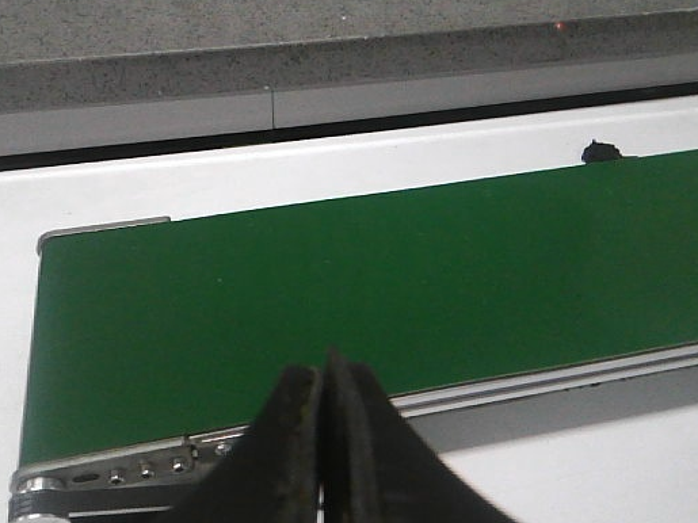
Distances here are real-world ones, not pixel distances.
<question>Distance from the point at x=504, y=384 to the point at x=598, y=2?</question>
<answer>37 cm</answer>
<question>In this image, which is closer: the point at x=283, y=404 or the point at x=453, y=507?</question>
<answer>The point at x=453, y=507</answer>
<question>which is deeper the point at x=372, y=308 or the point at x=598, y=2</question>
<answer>The point at x=598, y=2</answer>
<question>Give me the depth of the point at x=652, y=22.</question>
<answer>57 cm</answer>
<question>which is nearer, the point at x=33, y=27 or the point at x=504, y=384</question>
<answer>The point at x=504, y=384</answer>
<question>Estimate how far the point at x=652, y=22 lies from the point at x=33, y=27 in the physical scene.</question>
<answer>50 cm</answer>
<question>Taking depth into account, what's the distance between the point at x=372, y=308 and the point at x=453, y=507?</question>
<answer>30 cm</answer>
